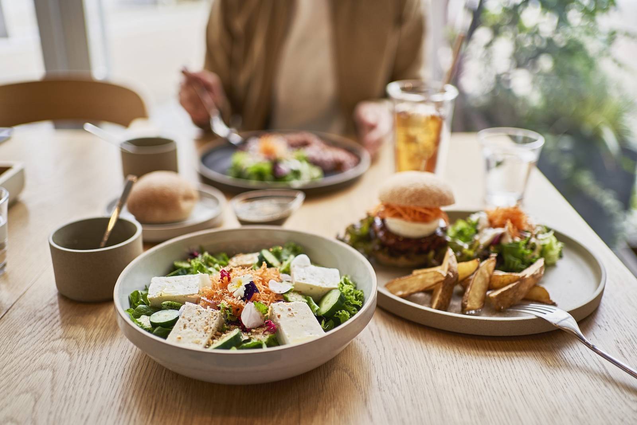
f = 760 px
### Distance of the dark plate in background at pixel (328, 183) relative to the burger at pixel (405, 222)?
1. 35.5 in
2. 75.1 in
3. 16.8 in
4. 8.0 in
4

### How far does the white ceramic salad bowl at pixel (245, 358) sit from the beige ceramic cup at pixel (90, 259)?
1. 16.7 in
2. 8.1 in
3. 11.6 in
2

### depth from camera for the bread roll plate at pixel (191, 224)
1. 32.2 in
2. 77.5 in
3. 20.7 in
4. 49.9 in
1

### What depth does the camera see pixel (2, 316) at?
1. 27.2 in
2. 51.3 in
1

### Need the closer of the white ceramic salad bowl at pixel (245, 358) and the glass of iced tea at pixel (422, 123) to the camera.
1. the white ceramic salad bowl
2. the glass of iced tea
1

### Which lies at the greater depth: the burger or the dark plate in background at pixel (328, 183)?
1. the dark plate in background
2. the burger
1

